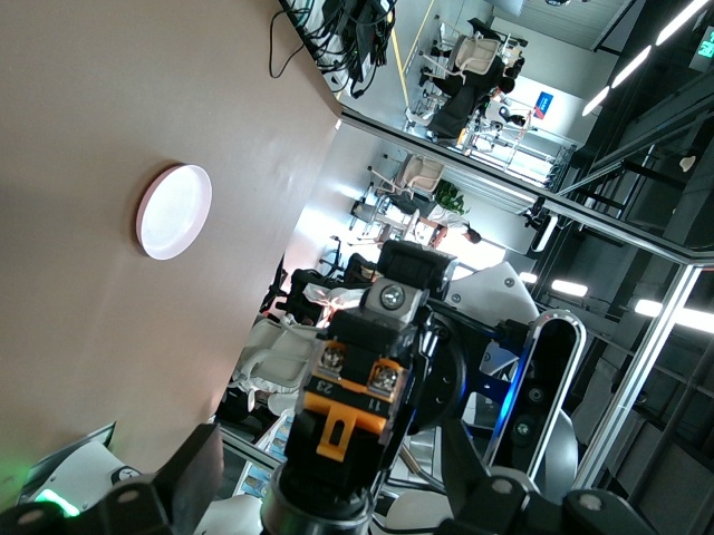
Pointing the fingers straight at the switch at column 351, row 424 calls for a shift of 0.8 cm to the right and 2.4 cm up.
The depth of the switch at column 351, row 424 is 11.9 cm.
